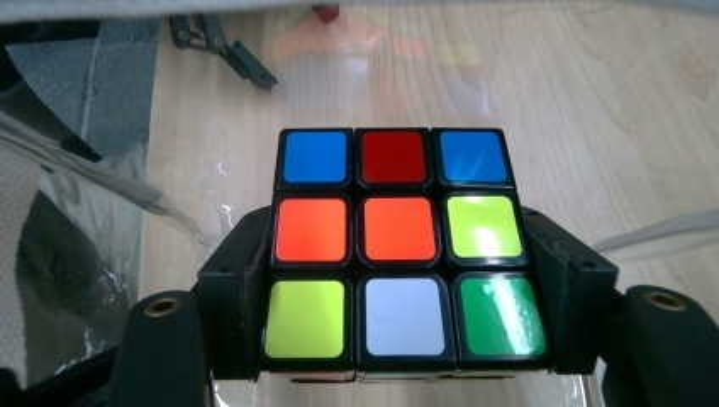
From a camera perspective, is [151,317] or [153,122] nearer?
[151,317]

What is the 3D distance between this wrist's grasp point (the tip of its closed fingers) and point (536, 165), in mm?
191

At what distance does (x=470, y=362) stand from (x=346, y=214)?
0.040 meters

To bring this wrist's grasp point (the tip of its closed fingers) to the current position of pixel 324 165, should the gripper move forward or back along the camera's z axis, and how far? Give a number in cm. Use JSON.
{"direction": "back", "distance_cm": 2.1}

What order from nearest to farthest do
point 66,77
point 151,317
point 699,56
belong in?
point 151,317 → point 699,56 → point 66,77

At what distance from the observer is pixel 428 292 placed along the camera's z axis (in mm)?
76

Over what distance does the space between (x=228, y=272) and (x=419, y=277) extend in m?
0.039

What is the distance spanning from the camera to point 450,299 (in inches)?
3.04

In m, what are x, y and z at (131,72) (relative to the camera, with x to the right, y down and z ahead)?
(-0.663, -0.385, 1.067)

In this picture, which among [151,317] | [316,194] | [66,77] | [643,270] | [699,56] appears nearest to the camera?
[151,317]

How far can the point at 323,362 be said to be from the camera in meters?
0.071

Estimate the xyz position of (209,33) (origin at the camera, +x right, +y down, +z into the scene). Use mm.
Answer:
(-99, -114, 244)

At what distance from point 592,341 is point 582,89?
26.5 cm

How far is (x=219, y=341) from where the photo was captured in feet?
0.228

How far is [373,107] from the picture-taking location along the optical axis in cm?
28.1

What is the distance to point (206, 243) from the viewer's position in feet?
0.833

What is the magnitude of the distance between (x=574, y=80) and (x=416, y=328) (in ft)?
0.927

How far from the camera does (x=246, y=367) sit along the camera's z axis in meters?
0.070

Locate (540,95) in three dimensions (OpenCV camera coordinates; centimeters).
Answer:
(13.7, -8.2, 27.6)

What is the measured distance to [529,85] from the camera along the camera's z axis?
0.917 feet

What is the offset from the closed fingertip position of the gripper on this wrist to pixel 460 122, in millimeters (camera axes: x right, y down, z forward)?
(66, -67, 160)

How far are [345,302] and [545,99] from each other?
0.866 ft

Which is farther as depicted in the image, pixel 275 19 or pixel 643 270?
pixel 275 19

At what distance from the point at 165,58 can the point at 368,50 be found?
169 mm

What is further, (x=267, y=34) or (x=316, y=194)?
(x=267, y=34)

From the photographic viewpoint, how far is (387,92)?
285mm

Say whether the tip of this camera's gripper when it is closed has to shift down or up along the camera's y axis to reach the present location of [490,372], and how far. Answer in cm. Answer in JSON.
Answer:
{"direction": "down", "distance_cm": 2.7}
